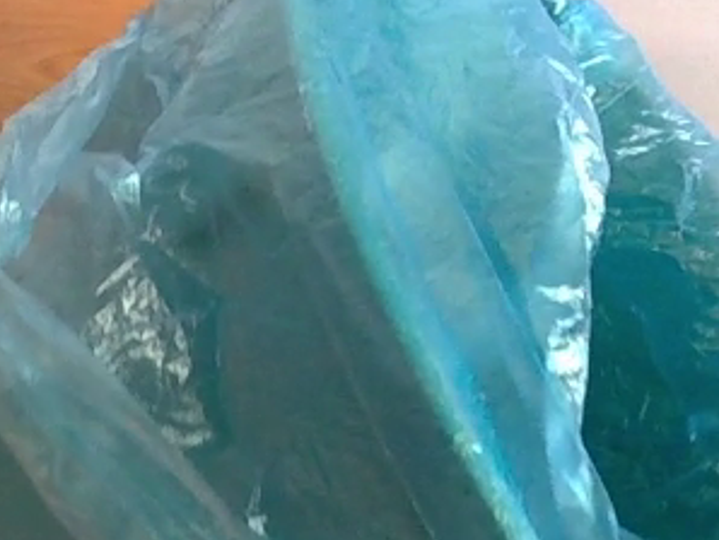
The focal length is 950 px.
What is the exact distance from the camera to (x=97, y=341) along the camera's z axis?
0.488 feet

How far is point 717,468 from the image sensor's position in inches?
11.43

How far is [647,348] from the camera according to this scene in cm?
30.0

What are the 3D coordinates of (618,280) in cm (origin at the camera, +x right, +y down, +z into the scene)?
(7.7, 0.3, 30.0)

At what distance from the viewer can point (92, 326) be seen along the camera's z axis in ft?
0.491

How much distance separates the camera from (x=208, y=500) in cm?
13.7

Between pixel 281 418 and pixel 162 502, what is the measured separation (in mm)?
24

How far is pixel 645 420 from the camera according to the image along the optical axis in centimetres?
30.3

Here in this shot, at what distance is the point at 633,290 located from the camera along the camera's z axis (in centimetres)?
29.9

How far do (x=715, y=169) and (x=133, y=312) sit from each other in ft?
0.656

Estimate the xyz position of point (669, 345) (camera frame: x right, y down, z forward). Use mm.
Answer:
(91, 23, 296)

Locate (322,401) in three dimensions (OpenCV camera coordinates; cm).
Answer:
(-0.5, 1.8, 13.1)

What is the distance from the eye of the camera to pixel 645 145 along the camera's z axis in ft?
0.952

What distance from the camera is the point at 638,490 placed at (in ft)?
0.992
